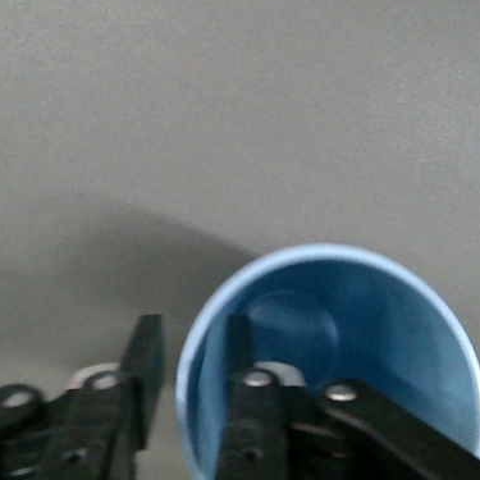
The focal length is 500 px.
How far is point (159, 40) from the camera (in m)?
0.213
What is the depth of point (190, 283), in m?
0.227
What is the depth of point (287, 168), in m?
0.225
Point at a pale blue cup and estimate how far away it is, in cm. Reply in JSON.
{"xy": [338, 312], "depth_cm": 20.7}
